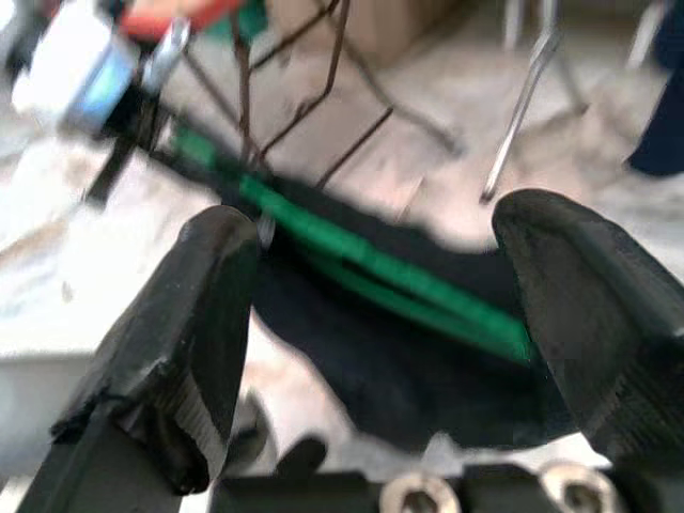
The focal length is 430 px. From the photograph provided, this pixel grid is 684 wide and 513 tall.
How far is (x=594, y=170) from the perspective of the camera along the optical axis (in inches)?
34.99

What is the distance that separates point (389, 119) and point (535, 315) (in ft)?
3.640

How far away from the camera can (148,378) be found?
0.195 feet

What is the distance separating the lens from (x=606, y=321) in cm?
6.5

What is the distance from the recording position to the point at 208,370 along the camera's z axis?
0.065 meters

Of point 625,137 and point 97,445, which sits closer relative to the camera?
point 97,445

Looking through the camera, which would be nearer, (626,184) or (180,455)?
(180,455)

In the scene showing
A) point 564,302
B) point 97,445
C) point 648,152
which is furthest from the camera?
point 648,152

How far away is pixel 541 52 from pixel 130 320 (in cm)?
92.1

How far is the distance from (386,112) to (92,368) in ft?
3.765

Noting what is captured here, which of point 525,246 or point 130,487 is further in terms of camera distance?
point 525,246

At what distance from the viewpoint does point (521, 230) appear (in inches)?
3.64

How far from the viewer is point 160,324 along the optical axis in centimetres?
6.2

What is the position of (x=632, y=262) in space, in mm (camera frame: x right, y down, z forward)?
(45, 2, 66)

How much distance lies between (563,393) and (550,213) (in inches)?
1.35

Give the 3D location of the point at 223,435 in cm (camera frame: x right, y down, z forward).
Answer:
(-2.0, 3.1, 7.2)

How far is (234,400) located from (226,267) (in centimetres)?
2.4

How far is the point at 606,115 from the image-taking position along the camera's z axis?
37.10 inches

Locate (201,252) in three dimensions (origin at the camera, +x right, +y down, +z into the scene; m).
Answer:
(-0.024, 0.000, 0.073)

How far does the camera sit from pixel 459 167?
3.174 ft

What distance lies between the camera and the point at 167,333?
2.39 inches

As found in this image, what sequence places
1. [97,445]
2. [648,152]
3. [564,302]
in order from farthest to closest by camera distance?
1. [648,152]
2. [564,302]
3. [97,445]

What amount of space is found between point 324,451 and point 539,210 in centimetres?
73.0
